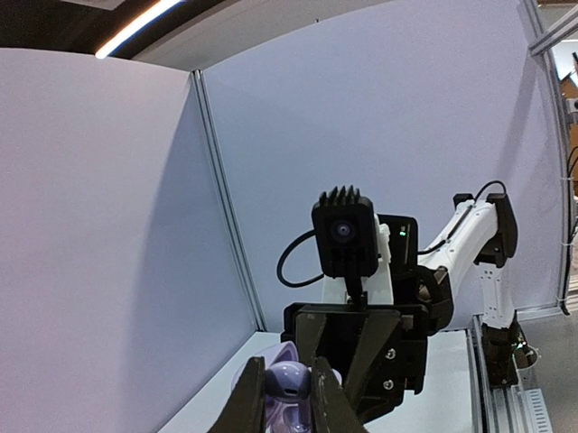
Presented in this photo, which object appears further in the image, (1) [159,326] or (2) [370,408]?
(1) [159,326]

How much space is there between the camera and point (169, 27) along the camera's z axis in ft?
8.72

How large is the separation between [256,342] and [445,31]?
3.640 ft

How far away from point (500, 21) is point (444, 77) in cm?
24.0

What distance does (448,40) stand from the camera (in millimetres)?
637

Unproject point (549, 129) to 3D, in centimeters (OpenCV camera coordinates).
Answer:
(68.6, -21.6, 57.8)

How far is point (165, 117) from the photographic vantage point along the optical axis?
82.1 cm

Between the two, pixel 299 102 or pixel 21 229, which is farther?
pixel 299 102

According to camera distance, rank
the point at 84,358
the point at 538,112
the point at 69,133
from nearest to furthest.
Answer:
the point at 84,358 < the point at 69,133 < the point at 538,112

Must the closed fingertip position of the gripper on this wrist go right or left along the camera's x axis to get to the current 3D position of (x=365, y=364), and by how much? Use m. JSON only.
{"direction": "right", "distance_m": 0.041}

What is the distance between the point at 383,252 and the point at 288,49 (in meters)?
0.81

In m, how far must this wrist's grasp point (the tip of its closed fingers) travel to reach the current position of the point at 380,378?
0.10

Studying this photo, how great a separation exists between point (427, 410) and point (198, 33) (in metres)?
3.23

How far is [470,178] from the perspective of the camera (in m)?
0.71

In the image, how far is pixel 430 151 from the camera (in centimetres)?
73.6

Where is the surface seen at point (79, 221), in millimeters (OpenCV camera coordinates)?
(-439, 20, 549)

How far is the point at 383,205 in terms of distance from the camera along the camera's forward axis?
82.5cm

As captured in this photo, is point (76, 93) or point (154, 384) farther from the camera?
point (154, 384)

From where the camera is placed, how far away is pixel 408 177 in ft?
2.55

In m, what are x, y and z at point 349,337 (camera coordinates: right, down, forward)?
(0.040, 0.081, 0.183)

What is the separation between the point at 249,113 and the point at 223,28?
2164 millimetres

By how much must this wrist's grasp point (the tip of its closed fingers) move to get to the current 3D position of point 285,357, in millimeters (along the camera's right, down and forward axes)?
(-1, 9, 27)

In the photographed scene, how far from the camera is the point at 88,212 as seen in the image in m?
0.57

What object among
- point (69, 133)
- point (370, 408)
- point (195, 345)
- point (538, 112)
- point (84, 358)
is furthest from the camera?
point (195, 345)

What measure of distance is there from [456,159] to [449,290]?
54.0cm

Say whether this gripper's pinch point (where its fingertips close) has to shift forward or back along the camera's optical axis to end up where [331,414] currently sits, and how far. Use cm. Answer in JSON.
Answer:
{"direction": "back", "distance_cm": 3.1}

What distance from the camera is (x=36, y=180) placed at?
46.4 cm
